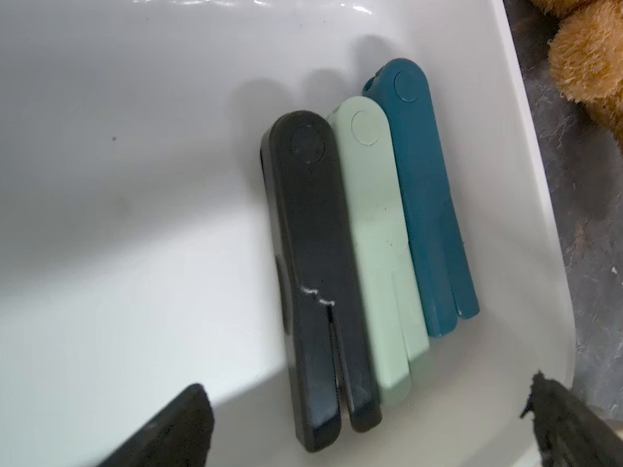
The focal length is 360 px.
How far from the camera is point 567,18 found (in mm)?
236

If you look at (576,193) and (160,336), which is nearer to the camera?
(160,336)

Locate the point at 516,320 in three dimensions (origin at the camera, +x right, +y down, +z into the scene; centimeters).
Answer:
(10.4, 4.1, 17.2)

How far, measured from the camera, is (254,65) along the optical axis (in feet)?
0.579

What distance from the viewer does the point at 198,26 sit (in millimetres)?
167

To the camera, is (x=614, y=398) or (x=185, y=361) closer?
(x=185, y=361)

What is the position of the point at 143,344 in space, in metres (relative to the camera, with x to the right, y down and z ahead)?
(-0.065, 0.041, 0.163)

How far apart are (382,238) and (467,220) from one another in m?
0.055

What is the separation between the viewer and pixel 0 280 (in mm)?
149

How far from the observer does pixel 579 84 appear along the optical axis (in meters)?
0.197

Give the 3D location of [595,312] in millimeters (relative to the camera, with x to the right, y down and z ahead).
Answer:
(235, 62, 269)

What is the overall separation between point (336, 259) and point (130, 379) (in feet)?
0.301

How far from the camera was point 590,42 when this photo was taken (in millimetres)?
186

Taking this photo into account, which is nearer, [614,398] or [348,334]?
[348,334]

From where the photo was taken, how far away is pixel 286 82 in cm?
18.2

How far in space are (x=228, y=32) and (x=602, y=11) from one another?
0.237 metres

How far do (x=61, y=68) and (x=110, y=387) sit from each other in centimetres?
11.6

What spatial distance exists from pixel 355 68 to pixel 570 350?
0.561 ft

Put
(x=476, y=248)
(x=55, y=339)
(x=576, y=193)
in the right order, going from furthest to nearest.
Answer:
(x=576, y=193), (x=476, y=248), (x=55, y=339)

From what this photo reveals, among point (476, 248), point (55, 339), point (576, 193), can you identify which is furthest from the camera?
point (576, 193)

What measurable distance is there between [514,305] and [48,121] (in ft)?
0.703

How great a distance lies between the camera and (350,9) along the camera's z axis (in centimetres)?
19.3

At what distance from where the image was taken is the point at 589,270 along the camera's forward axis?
26.8 centimetres
